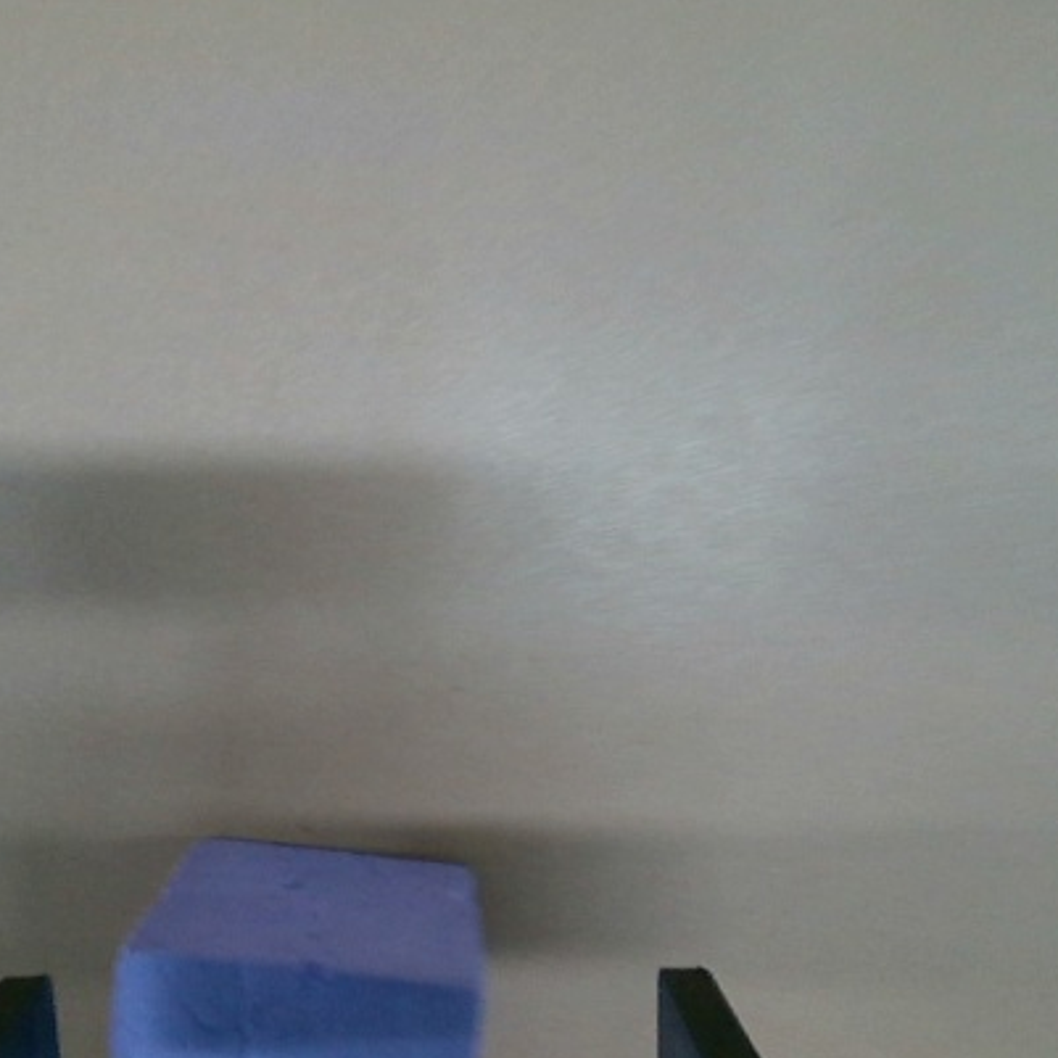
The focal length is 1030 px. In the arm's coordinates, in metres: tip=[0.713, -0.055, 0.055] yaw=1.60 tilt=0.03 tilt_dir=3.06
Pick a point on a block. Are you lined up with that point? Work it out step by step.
Block: at (296, 1046)
Spot straight below the gripper: (364, 962)
Error right in the picture ≈ -0.010 m
Error up in the picture ≈ -0.012 m
Picture right, in the arm's axes = (cos(yaw), sin(yaw)) = (cos(1.60), sin(1.60)) = (-0.029, 1.000)
Picture up, in the arm's axes = (-sin(yaw), cos(yaw)) = (-1.000, -0.029)
Move = error right × picture right + error up × picture up = -0.010 × (-0.029, 1.000) + (-0.012) × (-1.000, -0.029) = (0.012, -0.010) m
Target = tip + move = (0.713, -0.055) + (0.012, -0.010) = (0.725, -0.065) m
Distance to move = √(0.012² + (-0.010)²) = 0.016 m
Lined up (within 0.02 m)? 0.016 < 0.02, so yes
